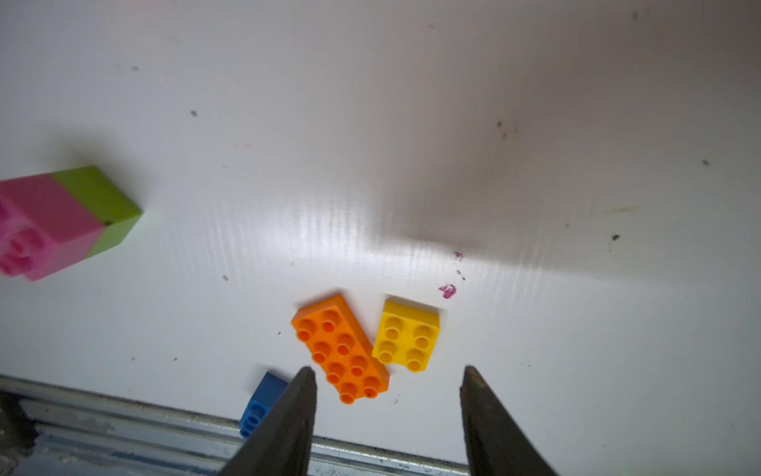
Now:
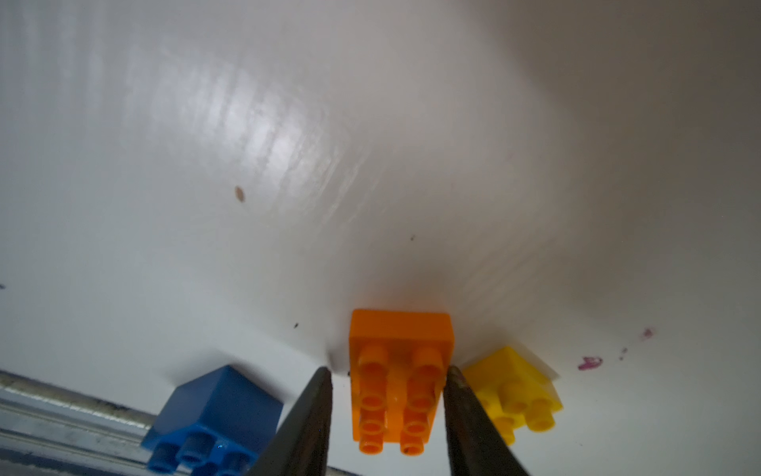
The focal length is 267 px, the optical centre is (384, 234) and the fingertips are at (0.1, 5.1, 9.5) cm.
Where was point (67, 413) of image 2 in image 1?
[198, 427]
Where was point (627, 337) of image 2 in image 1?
[450, 262]
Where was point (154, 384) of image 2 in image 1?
[241, 396]
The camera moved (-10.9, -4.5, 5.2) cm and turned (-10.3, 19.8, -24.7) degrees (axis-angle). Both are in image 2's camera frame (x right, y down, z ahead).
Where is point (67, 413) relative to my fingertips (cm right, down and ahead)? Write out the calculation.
Same point in image 1: (198, 427)
Lens distortion: small, but non-square pixels can throw off triangulation
Depth by eye ≈ 11.6 cm
Right of the camera ≈ -13.8 cm
Down from the camera ≈ 7.3 cm
From the fingertips = (right, down, depth) − fingertips = (-13.8, 7.3, 11.6) − (0.1, 5.1, 9.5) = (-13.9, 2.2, 2.1) cm
Between the fingers? no
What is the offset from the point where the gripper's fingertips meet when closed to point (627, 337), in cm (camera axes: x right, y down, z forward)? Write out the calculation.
Same point in image 1: (450, 262)
Lens distortion: small
Without the rotation = (450, 262) rotated by (10.3, -19.8, 24.7) degrees = (352, 220)
Disparity in x = 352 − 627 = -275 px
Pixels from centre = 352 − 384 = -32 px
Depth = (focal length × move right − pixels from centre × move ahead) ÷ disparity = (267 × (-10.9) − (-32) × 5.2) ÷ (-275) = (-2910.3 − (-166.4)) ÷ (-275) = -2743.9 ÷ (-275) = 10.0 cm
Right of the camera ≈ 9.1 cm
Down from the camera ≈ 3.6 cm
From the fingertips = (right, down, depth) − fingertips = (9.1, 3.6, 10.0) − (0.1, 5.1, 9.5) = (9.0, -1.5, 0.5) cm
Between the fingers? no
